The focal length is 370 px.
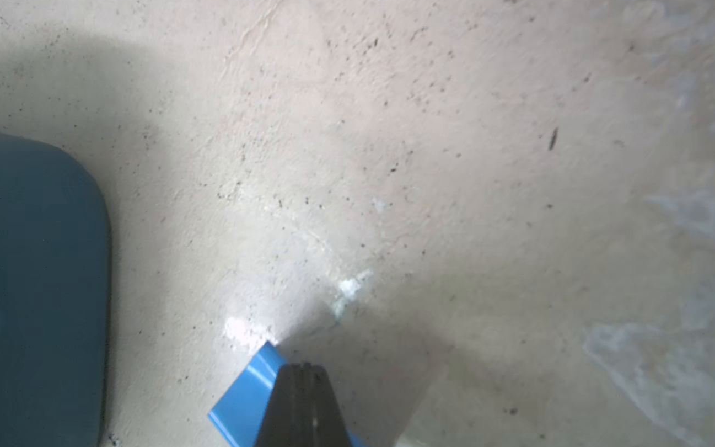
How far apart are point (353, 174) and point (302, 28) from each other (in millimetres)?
53

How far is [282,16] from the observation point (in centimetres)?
12.7

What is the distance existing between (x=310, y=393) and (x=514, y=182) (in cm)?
7.9

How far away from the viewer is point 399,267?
0.407 ft

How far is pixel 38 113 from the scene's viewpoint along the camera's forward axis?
154 millimetres

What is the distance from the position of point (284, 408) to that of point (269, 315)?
2.22 inches

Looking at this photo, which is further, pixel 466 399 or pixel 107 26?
pixel 107 26

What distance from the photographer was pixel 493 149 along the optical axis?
117 millimetres

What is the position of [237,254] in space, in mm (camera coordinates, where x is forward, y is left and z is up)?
(136, 46, -10)

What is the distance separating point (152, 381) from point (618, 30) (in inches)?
7.57

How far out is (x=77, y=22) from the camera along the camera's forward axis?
147 mm

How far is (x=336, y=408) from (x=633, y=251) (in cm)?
8.7

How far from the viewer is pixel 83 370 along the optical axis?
5.18 inches

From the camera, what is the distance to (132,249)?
5.75 inches

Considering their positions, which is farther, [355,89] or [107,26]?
[107,26]

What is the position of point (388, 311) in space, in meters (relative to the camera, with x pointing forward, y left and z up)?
(0.125, -0.009, -0.025)

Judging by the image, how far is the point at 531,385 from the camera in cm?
11.9

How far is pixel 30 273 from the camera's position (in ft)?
0.347

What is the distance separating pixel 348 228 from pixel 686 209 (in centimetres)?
8.9

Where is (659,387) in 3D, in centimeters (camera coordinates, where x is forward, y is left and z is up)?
(11.3, -7.5, -3.8)
